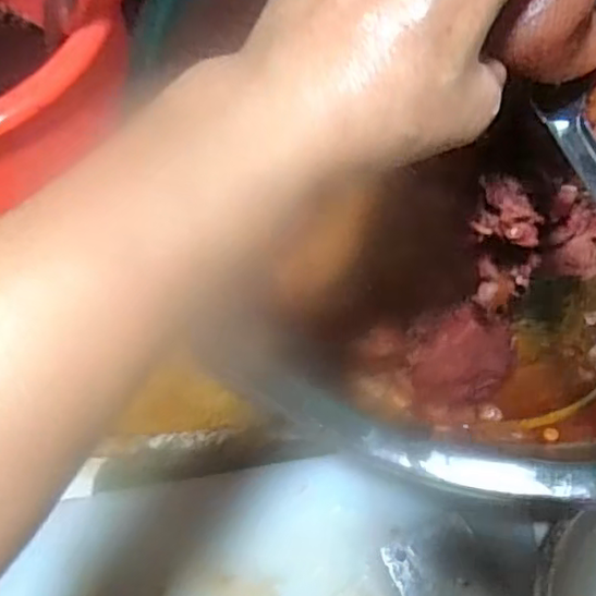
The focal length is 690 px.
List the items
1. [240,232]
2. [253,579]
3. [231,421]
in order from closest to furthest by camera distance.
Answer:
1. [240,232]
2. [253,579]
3. [231,421]

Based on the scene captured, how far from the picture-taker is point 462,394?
59.1cm

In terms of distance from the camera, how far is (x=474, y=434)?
616 millimetres

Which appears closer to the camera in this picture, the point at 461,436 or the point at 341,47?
the point at 341,47

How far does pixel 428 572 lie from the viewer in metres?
0.576

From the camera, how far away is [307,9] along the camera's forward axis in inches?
9.52

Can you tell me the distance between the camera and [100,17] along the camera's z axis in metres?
0.672

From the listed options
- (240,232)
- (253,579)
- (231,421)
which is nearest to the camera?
(240,232)

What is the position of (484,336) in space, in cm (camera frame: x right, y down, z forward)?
(15.7, 3.3, 57.4)

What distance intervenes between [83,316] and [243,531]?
47.9 centimetres

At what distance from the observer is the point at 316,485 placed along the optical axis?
2.172 ft

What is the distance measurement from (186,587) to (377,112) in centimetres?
51.2

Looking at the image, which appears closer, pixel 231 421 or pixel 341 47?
pixel 341 47

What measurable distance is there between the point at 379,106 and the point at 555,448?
45.6 cm

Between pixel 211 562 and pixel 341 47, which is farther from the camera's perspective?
pixel 211 562

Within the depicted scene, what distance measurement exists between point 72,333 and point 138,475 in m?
0.522

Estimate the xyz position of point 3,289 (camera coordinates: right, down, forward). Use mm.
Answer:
(-77, 1, 208)

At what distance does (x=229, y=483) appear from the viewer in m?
0.681

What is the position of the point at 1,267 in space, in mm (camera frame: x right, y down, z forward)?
(-78, -5, 211)

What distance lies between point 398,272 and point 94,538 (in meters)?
0.375

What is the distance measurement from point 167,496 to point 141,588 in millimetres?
94

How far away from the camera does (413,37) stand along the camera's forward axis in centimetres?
23.1

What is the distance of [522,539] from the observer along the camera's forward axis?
1.888 ft
